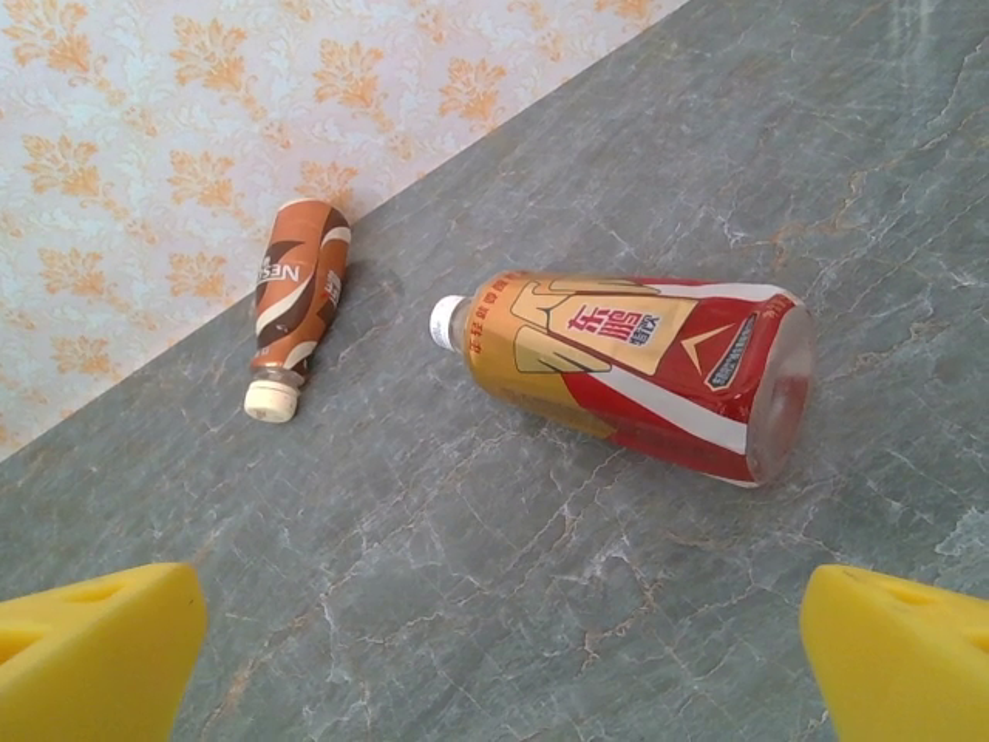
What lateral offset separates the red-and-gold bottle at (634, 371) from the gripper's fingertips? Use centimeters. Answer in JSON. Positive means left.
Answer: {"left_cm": -5}
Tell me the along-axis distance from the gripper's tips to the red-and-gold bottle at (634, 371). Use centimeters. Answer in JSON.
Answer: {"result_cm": 13}
